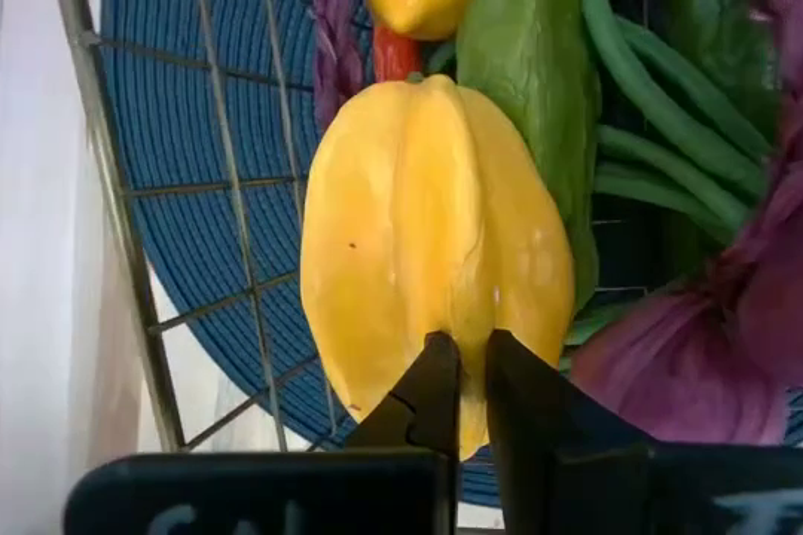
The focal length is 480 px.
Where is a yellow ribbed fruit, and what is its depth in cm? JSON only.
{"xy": [431, 254], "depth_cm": 10.9}
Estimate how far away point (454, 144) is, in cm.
10.8
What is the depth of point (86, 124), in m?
0.230
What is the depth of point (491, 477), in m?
0.236
